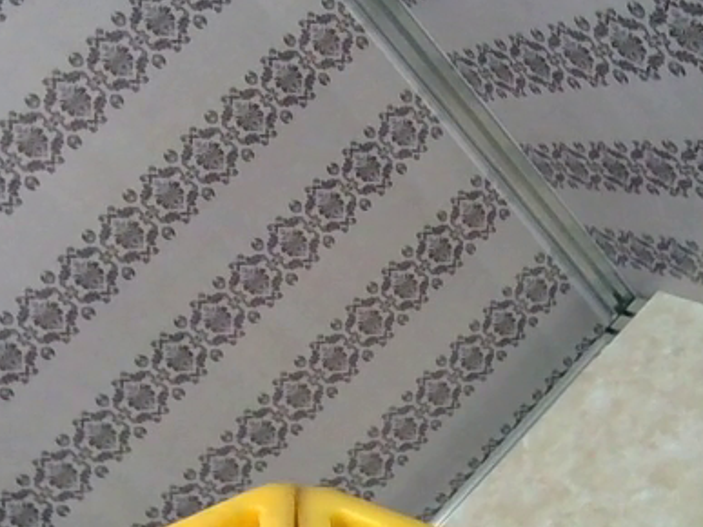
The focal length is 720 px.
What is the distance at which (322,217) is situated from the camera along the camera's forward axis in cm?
80.9

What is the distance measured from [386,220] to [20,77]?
1.382 feet

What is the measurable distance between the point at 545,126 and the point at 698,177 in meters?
0.170

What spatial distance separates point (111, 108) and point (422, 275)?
0.401m

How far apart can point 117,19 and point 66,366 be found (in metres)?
0.366

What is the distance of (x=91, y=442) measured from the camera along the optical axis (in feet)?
2.505

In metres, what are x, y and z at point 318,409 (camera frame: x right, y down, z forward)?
(-0.040, 0.172, 0.848)

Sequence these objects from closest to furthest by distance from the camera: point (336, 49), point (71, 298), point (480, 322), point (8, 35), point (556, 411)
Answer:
point (8, 35), point (71, 298), point (336, 49), point (556, 411), point (480, 322)

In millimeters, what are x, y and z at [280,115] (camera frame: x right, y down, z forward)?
(-78, -162, 774)

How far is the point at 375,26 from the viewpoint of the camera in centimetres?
78.1

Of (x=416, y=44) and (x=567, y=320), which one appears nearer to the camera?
(x=416, y=44)

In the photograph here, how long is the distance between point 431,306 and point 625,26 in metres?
0.413

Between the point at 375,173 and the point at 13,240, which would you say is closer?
the point at 13,240

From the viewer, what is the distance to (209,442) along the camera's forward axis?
809 millimetres

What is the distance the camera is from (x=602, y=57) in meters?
0.597

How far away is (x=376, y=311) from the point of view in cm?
85.1

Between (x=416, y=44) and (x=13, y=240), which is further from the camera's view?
(x=416, y=44)

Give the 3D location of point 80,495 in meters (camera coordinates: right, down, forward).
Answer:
(-0.299, 0.256, 0.769)

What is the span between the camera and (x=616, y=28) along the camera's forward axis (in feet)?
1.825

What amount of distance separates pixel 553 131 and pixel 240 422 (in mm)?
466

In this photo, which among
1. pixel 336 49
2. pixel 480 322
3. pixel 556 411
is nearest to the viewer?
pixel 336 49

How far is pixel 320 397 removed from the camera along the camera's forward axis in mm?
846

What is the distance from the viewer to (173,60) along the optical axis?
0.725 meters
